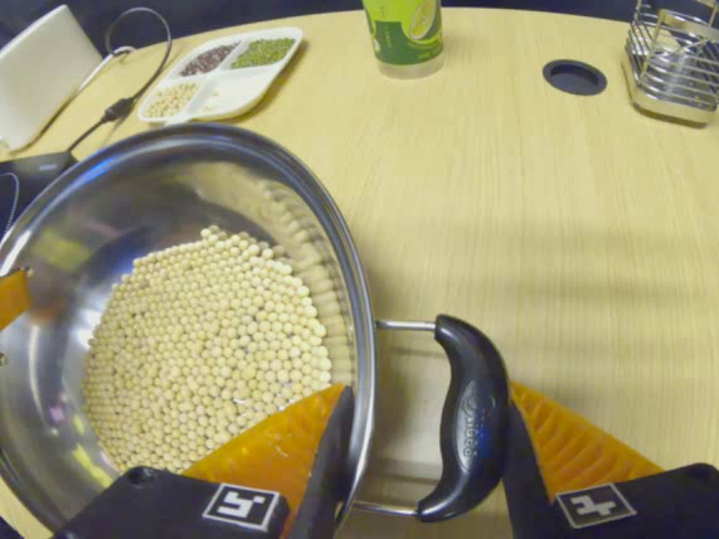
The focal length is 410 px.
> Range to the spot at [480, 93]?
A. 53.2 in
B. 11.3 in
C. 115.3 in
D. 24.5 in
B.
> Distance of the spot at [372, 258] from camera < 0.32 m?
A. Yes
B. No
A.
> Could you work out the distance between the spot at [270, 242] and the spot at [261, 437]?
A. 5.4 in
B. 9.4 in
A.
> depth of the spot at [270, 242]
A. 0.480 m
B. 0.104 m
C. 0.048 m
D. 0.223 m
D.
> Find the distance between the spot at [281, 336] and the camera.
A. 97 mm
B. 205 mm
B.
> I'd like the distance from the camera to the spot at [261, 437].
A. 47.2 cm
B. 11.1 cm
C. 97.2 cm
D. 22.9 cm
B.
